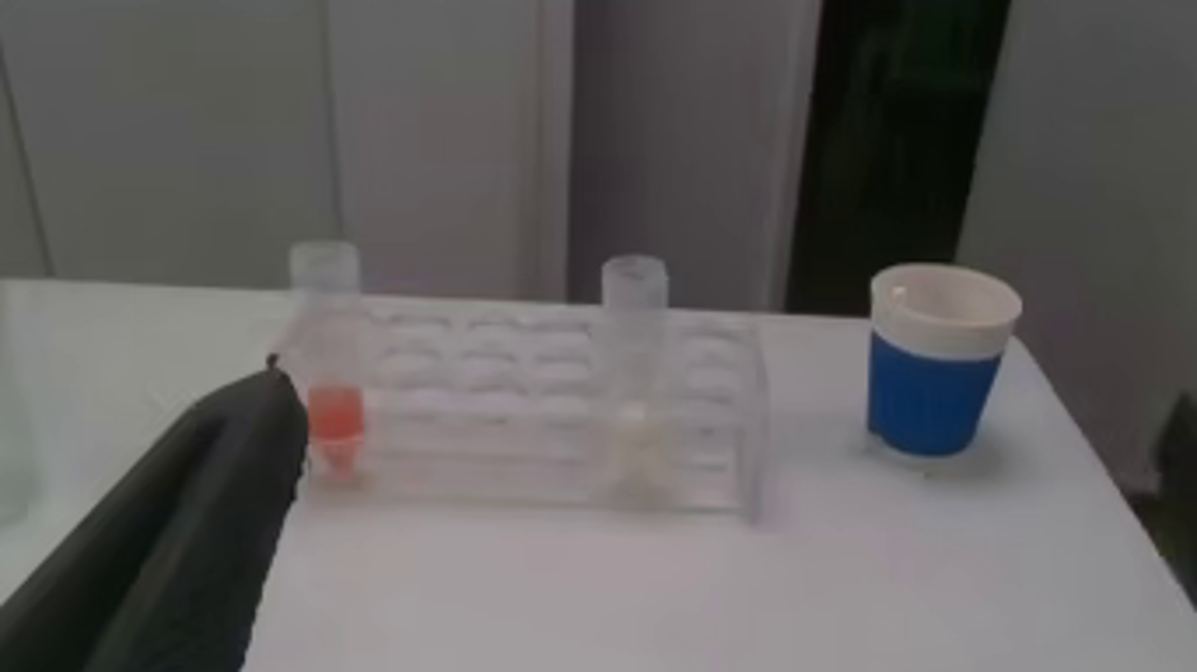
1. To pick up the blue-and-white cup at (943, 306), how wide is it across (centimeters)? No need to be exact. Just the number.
6
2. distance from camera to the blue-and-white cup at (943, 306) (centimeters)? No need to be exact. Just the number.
61
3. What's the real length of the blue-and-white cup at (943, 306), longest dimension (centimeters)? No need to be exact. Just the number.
10
